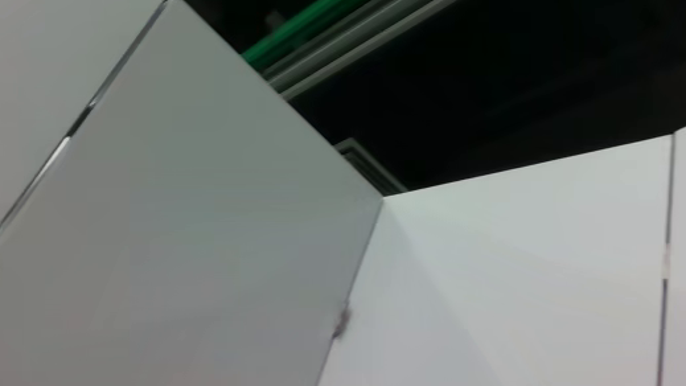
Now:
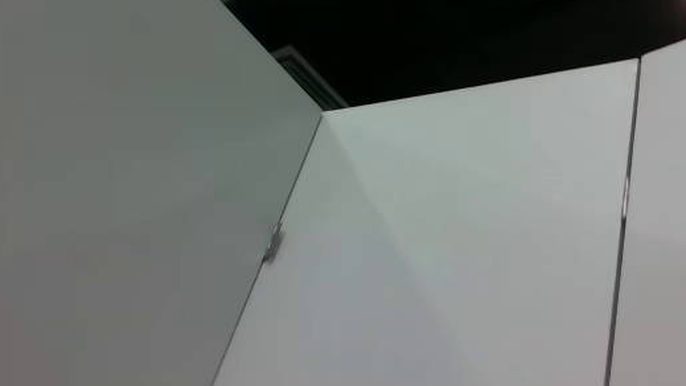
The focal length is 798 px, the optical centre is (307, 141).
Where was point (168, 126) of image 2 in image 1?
[244, 215]
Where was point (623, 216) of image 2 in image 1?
[664, 278]
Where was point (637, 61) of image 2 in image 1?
[671, 137]
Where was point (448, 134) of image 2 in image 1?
[500, 212]
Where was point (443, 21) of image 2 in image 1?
[500, 107]
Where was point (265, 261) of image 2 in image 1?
[335, 337]
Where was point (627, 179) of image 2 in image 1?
[666, 245]
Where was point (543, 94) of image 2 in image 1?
[586, 172]
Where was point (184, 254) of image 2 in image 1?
[262, 331]
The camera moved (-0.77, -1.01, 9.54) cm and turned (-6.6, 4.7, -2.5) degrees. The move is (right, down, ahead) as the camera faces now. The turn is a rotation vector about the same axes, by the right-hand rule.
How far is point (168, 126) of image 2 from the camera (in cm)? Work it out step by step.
In image 1: (244, 215)
Lens distortion: small
Corrected for the turn = (244, 215) rotated by (6.6, -4.7, 2.5) degrees = (177, 119)
Disparity in x = 177 - 168 = 9 px, too small to triangulate
Depth ≈ 84.5 cm
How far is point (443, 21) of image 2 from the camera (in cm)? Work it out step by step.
In image 1: (500, 107)
Lens distortion: small
Corrected for the turn = (500, 107) rotated by (6.6, -4.7, 2.5) degrees = (437, 22)
Disparity in x = 437 - 443 = -6 px, too small to triangulate
Depth ≈ 276.0 cm
